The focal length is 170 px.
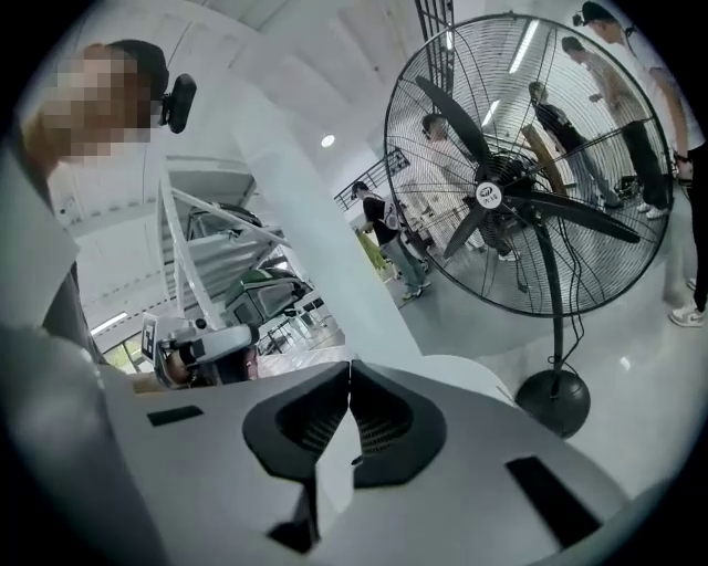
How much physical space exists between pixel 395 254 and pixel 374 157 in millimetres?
5069

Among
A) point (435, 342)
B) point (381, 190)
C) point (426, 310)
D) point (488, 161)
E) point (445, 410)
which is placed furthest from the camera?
point (381, 190)

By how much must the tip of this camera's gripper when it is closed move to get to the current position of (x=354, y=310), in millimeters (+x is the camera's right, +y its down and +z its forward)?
(9, 89, 632)

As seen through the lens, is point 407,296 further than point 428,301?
Yes

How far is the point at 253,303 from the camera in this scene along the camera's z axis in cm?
61.5

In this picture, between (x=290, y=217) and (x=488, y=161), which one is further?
(x=290, y=217)

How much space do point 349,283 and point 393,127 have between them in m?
0.604

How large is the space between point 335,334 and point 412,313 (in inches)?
52.59

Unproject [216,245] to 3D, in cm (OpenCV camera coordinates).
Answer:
(-61.2, -14.5, 60.9)

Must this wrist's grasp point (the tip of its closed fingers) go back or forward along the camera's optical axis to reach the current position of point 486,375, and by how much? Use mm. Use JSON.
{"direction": "forward", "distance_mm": 207}

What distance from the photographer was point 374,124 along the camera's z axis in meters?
4.257

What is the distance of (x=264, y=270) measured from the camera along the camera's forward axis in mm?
719

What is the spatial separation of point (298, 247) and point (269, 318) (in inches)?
13.74

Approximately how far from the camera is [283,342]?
136.76 inches

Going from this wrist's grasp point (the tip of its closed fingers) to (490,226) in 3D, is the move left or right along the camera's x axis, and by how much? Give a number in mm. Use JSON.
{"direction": "right", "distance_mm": 385}

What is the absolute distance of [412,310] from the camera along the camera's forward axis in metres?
1.862

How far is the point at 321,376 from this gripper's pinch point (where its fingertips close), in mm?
28

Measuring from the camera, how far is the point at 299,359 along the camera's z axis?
3.940 feet

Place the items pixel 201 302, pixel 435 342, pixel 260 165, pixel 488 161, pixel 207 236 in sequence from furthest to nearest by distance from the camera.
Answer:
1. pixel 435 342
2. pixel 260 165
3. pixel 207 236
4. pixel 201 302
5. pixel 488 161

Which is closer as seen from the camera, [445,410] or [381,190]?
[445,410]

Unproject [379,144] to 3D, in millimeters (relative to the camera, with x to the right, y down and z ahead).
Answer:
(876, -4563, 4714)

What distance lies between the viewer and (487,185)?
0.279m

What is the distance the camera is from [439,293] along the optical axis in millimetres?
1843

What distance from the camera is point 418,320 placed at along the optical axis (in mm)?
1596

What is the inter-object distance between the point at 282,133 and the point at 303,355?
1.515 metres

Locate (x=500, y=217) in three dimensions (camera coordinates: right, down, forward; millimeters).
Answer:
(380, -159, 335)

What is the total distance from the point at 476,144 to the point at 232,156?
46.09 inches
